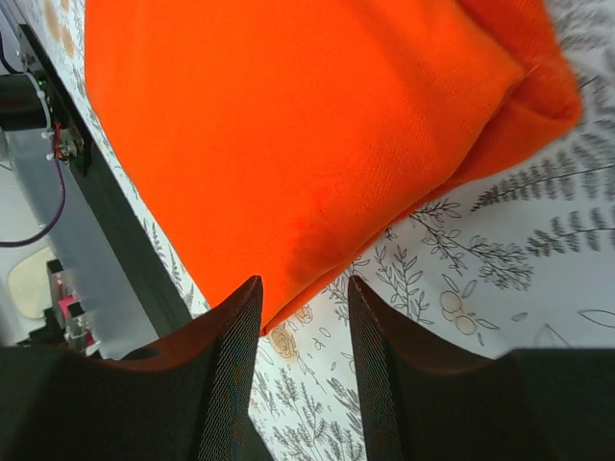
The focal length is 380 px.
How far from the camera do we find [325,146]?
14.6cm

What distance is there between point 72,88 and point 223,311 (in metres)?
0.414

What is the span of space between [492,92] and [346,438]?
0.211 metres

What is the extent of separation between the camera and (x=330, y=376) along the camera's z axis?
22.4 cm

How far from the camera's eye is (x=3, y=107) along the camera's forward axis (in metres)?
0.408

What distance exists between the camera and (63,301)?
2.757 ft

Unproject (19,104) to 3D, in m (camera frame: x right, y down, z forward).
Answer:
(-0.322, -0.146, 0.417)

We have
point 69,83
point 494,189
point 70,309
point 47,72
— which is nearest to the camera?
point 494,189

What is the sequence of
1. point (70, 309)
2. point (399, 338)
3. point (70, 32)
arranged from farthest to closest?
point (70, 309) → point (70, 32) → point (399, 338)

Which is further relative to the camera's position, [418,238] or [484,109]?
[418,238]

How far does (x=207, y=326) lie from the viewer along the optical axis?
0.093m

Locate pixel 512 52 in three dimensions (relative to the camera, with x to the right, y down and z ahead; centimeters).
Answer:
(5.8, -5.1, 10.5)

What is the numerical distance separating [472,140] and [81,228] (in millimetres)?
592

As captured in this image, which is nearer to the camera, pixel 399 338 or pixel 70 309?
pixel 399 338

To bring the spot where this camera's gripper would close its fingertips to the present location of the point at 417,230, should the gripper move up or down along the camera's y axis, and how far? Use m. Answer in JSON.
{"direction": "up", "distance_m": 0.021}

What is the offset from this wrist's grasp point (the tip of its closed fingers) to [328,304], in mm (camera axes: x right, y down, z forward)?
(12, 19, 56)

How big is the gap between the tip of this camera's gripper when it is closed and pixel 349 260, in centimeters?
3.2

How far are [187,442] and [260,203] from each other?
12.4 cm

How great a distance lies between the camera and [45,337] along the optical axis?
94.8 centimetres

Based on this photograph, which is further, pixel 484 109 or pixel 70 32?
pixel 70 32

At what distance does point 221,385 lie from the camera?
79 mm

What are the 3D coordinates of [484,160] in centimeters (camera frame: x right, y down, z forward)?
(5.6, -2.3, 11.9)

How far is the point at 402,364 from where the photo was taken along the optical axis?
6.6cm

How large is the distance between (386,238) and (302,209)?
0.127 feet

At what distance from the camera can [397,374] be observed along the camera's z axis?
0.214 ft

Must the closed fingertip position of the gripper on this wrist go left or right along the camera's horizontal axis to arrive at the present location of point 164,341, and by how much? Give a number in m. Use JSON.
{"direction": "left", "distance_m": 0.031}

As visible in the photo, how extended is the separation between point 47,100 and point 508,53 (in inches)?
19.54
